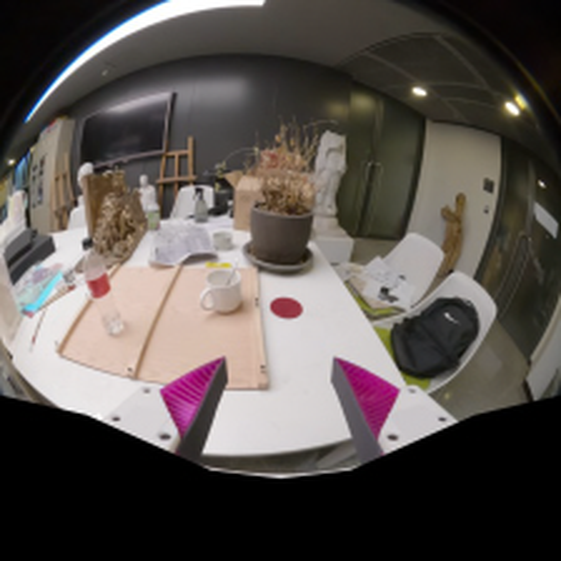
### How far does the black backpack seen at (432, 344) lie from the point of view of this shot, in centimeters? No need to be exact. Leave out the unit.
73

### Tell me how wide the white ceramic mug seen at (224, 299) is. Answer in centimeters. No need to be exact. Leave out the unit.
9

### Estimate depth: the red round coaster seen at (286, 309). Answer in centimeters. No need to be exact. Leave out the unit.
60

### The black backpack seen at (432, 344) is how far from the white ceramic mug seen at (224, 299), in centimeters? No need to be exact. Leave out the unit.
84

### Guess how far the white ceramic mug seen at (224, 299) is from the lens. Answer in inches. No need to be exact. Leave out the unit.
20

